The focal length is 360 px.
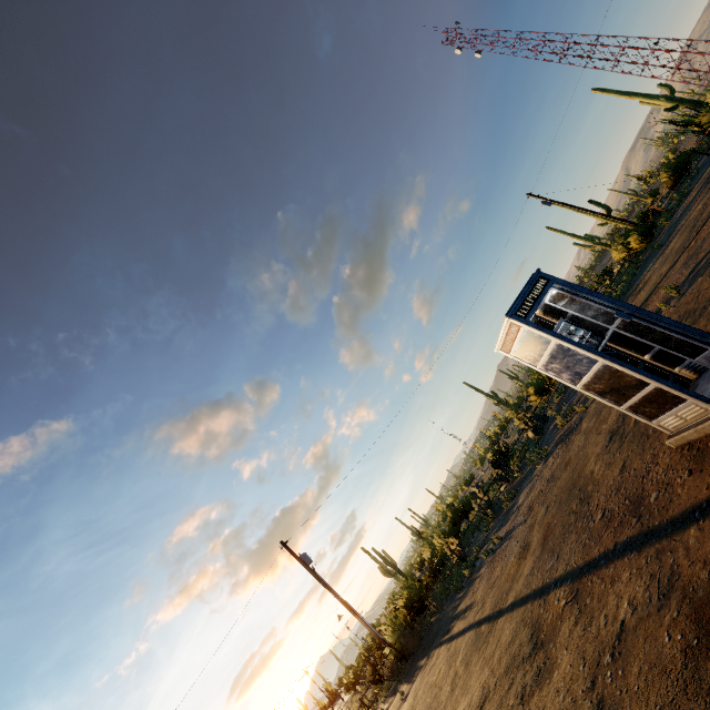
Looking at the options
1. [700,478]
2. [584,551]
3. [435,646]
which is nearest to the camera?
[700,478]

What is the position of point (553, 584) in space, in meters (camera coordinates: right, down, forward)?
(3.38, 3.91, 6.05)

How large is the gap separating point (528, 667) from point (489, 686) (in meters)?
1.43

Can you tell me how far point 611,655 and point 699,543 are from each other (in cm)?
149

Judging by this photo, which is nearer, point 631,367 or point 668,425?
point 631,367

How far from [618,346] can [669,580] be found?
3230 mm

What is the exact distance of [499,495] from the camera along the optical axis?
20141 mm

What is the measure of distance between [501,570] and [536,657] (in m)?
5.24

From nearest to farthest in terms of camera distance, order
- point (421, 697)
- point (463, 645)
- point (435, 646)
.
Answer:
point (463, 645)
point (421, 697)
point (435, 646)

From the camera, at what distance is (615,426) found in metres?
7.93

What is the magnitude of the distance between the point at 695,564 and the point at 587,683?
1.75 m

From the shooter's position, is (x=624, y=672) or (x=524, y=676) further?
(x=524, y=676)

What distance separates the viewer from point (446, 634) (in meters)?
11.8

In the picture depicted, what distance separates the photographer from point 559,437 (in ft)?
42.9

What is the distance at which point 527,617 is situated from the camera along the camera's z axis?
20.5 feet

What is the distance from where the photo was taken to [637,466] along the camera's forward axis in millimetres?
5680

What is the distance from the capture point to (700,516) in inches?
144

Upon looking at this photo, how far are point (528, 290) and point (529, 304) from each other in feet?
0.85

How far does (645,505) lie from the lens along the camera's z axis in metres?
4.81

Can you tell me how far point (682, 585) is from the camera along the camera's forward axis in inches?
132

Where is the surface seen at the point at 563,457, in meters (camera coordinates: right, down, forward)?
(6.45, 3.18, 11.01)

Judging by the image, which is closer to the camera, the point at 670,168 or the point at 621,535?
the point at 621,535

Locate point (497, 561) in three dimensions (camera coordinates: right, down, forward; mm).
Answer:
(4439, 6443, 11055)
